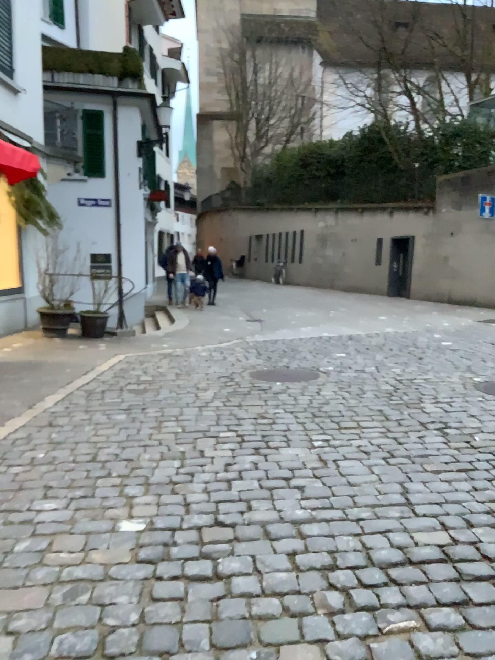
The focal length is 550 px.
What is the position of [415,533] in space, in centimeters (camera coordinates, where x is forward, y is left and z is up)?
(250, -76, -96)

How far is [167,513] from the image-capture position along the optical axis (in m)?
2.71

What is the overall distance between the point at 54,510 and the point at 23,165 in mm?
2103

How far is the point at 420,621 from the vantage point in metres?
1.93

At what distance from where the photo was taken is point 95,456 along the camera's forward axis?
3461 millimetres

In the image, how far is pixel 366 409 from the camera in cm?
447

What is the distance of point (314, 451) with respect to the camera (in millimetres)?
3555

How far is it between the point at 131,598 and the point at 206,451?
1.52 meters

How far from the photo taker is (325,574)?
2.20 metres

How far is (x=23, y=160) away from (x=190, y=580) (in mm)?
2699

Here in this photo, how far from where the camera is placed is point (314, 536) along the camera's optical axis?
8.16 ft

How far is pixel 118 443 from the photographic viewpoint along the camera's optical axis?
370 cm

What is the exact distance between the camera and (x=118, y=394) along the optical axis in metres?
4.92

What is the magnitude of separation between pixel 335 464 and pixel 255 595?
53.9 inches

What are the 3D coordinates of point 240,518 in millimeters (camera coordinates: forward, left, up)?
(2662, 32, -942)

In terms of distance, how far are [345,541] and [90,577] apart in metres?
1.09

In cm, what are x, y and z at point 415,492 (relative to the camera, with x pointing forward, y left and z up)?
(292, -89, -90)
